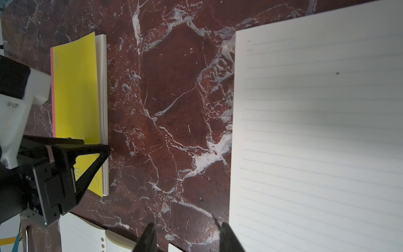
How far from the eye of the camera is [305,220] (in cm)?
15.0

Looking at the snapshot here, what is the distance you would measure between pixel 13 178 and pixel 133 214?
134 millimetres

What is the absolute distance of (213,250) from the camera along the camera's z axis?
7.53 inches

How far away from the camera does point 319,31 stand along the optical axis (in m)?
0.14

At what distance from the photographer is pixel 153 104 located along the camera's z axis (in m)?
0.21

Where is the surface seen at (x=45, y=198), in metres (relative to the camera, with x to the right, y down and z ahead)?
(-0.154, 0.067, 0.175)

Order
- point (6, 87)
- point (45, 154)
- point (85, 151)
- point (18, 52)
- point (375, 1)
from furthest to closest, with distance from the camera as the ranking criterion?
1. point (18, 52)
2. point (85, 151)
3. point (45, 154)
4. point (6, 87)
5. point (375, 1)

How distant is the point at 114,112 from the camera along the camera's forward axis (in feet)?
0.81

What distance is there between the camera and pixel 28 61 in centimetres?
37.3

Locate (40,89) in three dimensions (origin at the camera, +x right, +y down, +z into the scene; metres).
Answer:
(-0.169, -0.036, 0.184)

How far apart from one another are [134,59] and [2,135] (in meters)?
0.15

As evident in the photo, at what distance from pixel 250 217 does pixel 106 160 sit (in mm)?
202

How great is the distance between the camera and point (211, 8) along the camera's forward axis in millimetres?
175

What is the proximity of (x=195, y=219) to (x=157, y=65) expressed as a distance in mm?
161

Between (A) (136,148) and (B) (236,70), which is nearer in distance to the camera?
(B) (236,70)

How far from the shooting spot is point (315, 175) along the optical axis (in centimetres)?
14.5

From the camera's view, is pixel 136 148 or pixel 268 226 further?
pixel 136 148
